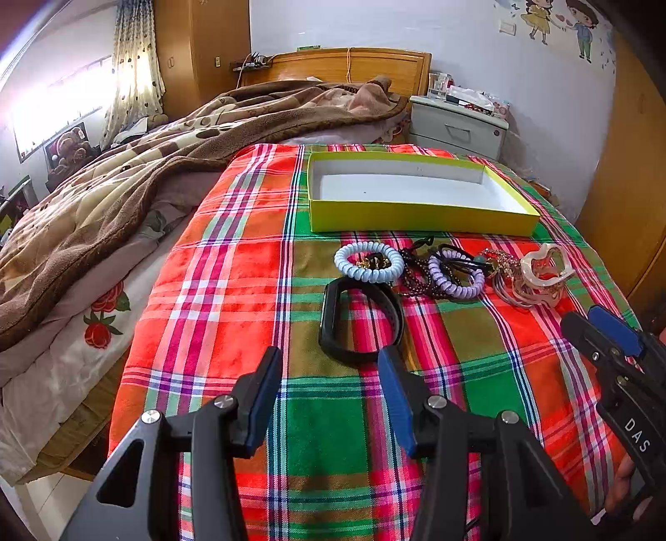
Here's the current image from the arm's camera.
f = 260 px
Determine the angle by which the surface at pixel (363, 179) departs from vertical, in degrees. 89
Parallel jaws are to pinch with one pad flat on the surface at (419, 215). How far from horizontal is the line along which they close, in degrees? 3
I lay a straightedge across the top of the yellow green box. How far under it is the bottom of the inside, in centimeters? 3.0
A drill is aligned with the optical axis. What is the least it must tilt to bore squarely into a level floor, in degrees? 46
